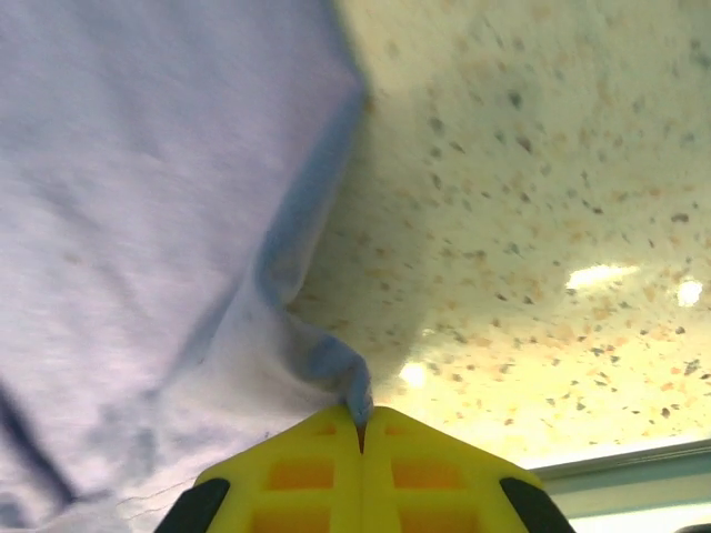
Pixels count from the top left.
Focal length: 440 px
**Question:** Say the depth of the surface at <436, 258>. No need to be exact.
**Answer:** 11 centimetres

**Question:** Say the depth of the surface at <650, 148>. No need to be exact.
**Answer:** 9 centimetres

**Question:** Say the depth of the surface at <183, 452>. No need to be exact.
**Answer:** 15 centimetres

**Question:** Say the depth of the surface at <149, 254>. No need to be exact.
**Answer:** 13 centimetres

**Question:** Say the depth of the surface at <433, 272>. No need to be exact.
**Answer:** 11 centimetres

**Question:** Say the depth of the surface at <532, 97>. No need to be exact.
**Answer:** 10 centimetres

